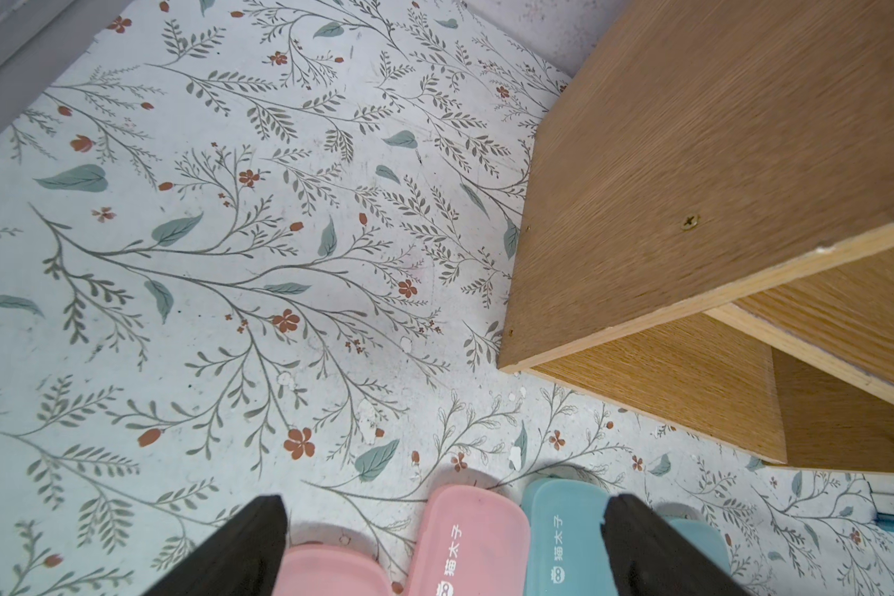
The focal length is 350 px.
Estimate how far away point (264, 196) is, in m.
0.26
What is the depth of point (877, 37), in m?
0.11
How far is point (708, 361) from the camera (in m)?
0.34
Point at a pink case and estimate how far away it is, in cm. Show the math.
Pixel: (473, 532)
Opposite edges: (414, 556), (525, 572)
Size in the image = √((525 - 414)² + (572 - 556)²) = 112 px
Physical size ≈ 7.4 cm
Depth = focal length · physical size / size in the image = 350 · 7.4 / 112 = 23.1 cm
